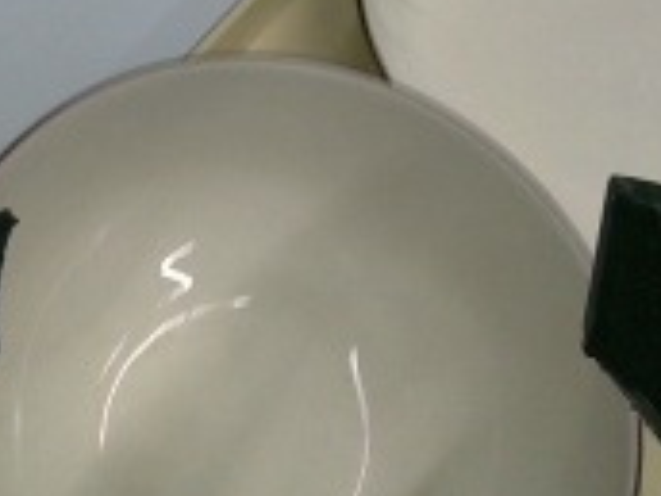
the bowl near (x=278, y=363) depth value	205 millimeters
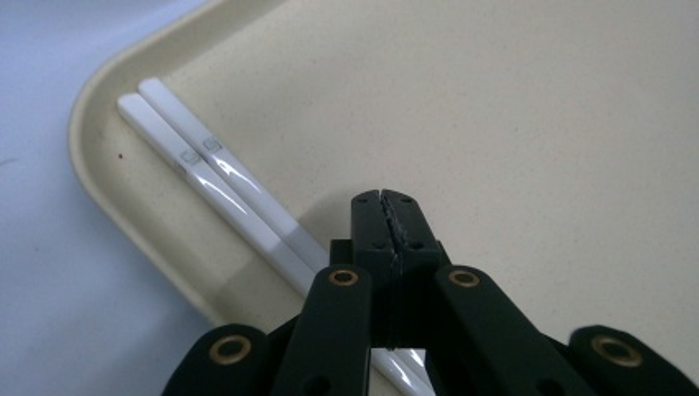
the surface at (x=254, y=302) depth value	106 millimeters
